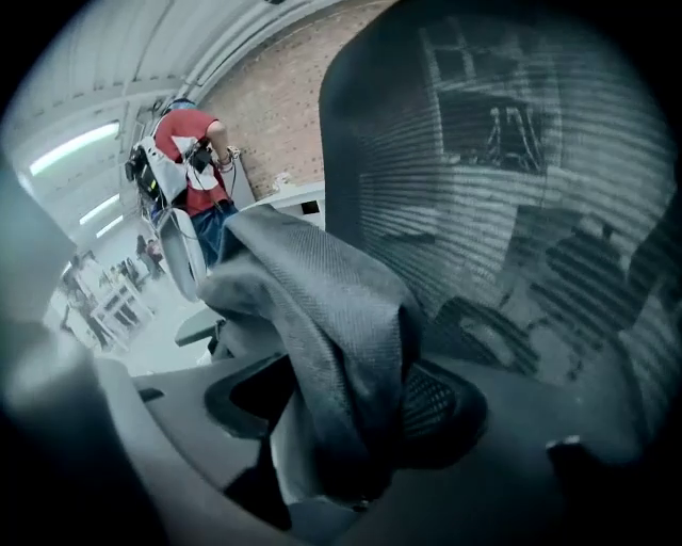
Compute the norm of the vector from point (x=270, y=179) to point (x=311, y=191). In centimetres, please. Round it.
106
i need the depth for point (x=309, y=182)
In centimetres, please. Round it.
155
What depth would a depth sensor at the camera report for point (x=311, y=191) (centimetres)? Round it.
101
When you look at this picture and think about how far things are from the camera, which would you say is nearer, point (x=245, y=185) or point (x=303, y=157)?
point (x=303, y=157)
